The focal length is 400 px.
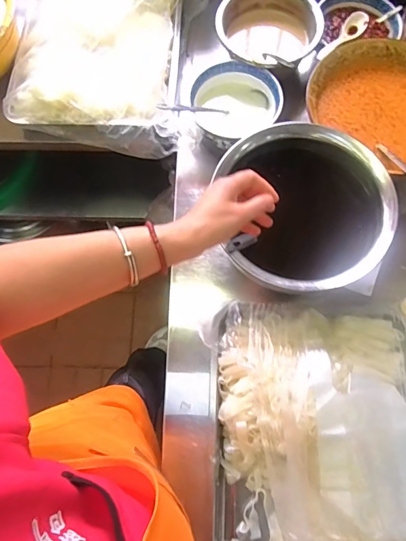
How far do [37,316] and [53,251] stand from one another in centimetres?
6.6

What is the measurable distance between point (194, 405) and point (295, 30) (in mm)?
809

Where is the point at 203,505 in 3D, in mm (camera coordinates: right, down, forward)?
(1, 362, 589)

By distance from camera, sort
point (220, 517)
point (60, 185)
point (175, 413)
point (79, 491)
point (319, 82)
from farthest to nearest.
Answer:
point (60, 185)
point (319, 82)
point (175, 413)
point (220, 517)
point (79, 491)

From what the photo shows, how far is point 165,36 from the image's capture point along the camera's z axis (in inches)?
31.95

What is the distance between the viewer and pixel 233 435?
606mm

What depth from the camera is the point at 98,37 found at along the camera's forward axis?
33.06 inches

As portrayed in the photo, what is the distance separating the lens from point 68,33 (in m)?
0.843

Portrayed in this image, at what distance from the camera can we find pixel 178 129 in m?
0.809

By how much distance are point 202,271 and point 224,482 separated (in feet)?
1.199

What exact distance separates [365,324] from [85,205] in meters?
0.948

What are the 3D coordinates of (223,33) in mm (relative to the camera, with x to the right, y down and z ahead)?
(43, -494, 859)

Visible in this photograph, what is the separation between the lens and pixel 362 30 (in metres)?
0.856

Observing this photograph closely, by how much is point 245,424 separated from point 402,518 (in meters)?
0.258

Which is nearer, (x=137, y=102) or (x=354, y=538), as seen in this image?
(x=354, y=538)

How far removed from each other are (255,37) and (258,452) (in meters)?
1.392

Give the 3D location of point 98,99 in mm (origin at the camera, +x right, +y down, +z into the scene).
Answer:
(-200, -328, 792)

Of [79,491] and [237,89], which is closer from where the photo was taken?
[79,491]

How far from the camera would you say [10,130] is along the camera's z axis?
39.23 inches

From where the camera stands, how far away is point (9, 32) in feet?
2.728

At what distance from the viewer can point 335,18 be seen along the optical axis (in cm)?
86.7

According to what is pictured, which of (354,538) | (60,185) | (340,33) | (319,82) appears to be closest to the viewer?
(354,538)
